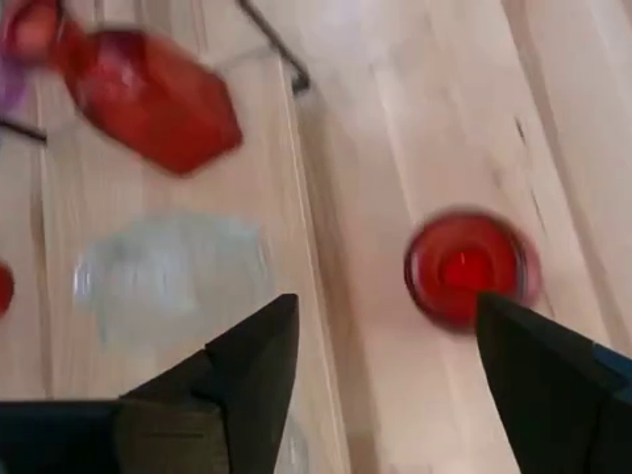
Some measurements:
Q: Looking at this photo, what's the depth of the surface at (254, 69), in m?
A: 0.27
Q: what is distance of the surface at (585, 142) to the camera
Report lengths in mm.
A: 231
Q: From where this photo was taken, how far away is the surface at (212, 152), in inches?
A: 10
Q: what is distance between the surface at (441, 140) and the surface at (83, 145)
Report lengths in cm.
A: 25
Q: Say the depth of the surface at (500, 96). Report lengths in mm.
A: 253
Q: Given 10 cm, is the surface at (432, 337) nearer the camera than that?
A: no
